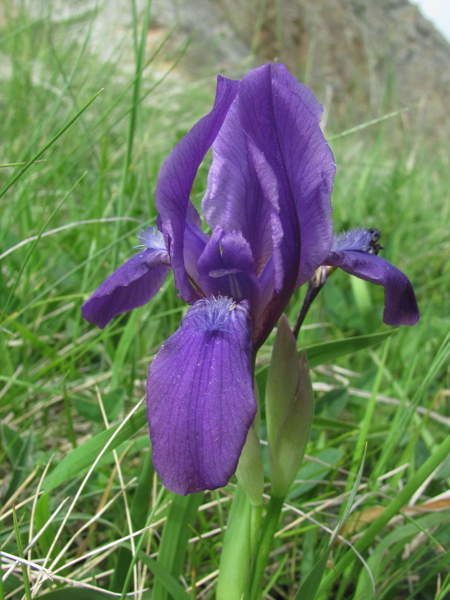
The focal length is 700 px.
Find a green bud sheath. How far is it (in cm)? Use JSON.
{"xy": [287, 410], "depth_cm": 17.1}
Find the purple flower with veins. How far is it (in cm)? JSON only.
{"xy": [231, 265], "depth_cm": 16.3}
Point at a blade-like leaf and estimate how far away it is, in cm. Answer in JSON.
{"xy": [329, 352], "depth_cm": 19.3}
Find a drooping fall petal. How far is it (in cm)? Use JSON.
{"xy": [203, 397], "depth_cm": 14.1}
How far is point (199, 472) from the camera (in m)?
0.137
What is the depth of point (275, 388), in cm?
17.0
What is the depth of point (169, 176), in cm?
16.1
